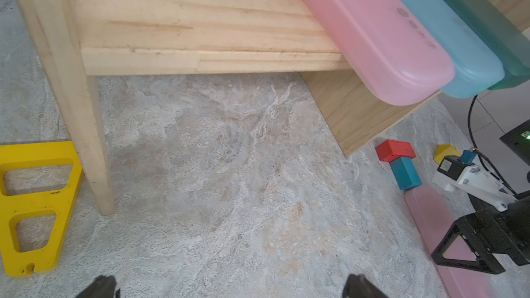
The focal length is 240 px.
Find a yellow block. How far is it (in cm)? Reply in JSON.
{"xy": [0, 158], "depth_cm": 24.9}
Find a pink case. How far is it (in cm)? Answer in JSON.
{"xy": [403, 67], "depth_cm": 14.5}
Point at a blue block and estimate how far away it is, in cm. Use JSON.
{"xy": [408, 181], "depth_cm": 42.7}
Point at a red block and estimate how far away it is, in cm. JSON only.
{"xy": [391, 149], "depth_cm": 44.5}
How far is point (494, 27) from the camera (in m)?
0.218
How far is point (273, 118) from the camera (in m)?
0.412
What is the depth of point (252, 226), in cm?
31.5
